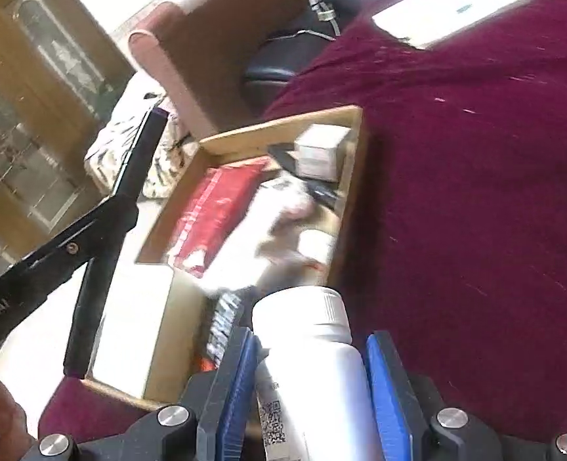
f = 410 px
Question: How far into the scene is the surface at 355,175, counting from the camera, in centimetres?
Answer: I'd estimate 32.9 centimetres.

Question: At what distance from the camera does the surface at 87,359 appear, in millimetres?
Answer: The depth is 171 millimetres.

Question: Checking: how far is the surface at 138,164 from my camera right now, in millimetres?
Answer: 191 millimetres or so.

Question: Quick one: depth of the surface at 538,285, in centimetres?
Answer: About 21.3 centimetres from the camera.

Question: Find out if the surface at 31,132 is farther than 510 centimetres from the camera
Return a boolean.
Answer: False

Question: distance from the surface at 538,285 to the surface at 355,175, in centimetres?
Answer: About 17.2 centimetres.

